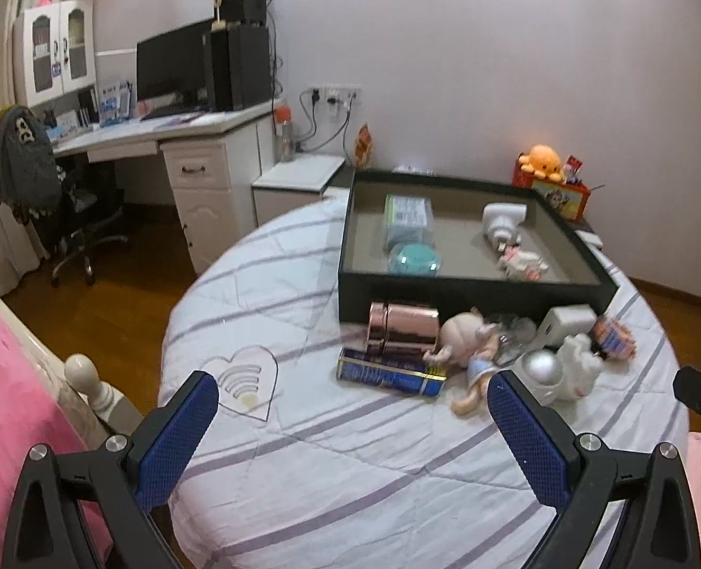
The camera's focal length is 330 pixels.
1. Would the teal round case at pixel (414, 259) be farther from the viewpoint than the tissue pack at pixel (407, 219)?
No
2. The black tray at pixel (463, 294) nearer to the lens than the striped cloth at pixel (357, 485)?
No
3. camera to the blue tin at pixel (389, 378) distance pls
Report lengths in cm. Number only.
23
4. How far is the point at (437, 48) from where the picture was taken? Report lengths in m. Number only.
1.06
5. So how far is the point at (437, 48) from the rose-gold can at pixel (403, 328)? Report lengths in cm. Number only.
135
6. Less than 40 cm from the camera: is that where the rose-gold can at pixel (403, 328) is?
Yes
